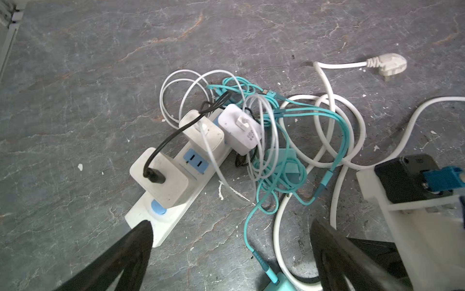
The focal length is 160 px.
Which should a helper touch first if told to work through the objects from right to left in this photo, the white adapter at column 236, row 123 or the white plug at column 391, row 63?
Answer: The white plug
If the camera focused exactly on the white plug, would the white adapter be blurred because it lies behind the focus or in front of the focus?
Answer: In front of the focus
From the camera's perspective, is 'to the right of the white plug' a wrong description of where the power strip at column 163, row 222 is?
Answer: Yes
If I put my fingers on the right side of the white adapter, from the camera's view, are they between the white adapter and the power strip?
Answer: No
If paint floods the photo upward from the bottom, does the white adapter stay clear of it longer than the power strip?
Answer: Yes
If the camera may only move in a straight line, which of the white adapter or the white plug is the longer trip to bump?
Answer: The white plug
